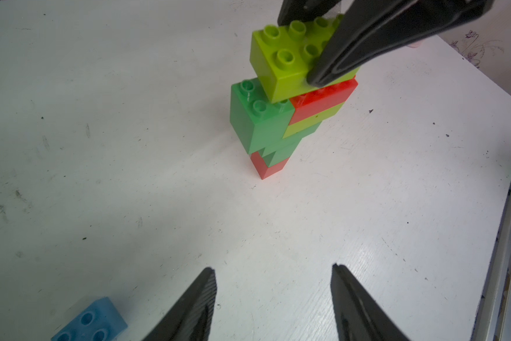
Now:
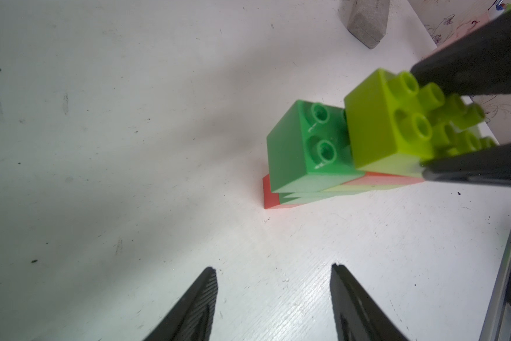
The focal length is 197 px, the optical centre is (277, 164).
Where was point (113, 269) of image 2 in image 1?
[138, 237]
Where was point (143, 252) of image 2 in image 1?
[157, 223]
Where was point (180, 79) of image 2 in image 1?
[166, 94]
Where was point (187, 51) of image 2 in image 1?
[168, 73]
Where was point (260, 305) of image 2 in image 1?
[258, 252]
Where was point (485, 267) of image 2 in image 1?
[488, 199]
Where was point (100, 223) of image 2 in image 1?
[124, 207]
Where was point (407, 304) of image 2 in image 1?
[402, 240]
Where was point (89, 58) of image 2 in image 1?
[98, 95]
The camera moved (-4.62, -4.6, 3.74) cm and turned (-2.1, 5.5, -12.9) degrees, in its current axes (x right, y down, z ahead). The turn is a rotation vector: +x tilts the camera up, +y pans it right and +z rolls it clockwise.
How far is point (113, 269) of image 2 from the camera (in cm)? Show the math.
In image 1: (138, 237)
Lens distortion: small, but non-square pixels can throw off triangulation
Depth ≈ 14.6 cm
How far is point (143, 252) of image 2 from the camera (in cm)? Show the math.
In image 1: (157, 223)
Lens distortion: small, but non-square pixels can throw off triangulation
Depth ≈ 15.6 cm
